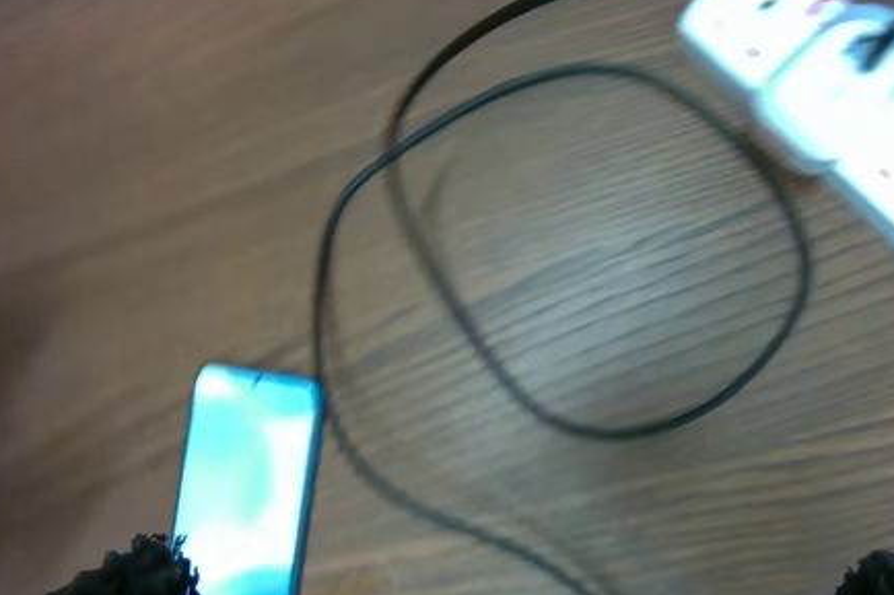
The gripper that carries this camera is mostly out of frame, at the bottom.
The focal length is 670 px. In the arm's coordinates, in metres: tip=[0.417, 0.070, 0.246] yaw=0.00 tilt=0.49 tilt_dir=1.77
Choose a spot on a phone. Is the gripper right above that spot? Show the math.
Phone: pixel (256, 410)
Going straight down, the gripper lands at: (585, 430)
Gap right in the image ≈ -0.178 m
Gap up in the image ≈ 0.008 m
Image right, in the arm's axes = (cos(yaw), sin(yaw)) = (cos(0.00), sin(0.00)) = (1.000, 0.000)
Image up, in the arm's axes = (-sin(yaw), cos(yaw)) = (0.000, 1.000)
Move = gap right × image right + gap up × image up = -0.178 × (1.000, 0.000) + 0.008 × (0.000, 1.000) = (-0.178, 0.008) m
Target = tip + move = (0.417, 0.070) + (-0.178, 0.008) = (0.239, 0.078) m
Length of the move = √((-0.178)² + 0.008²) = 0.178 m
Lined up (within 0.02 m)? 0.178 ≥ 0.02, so no
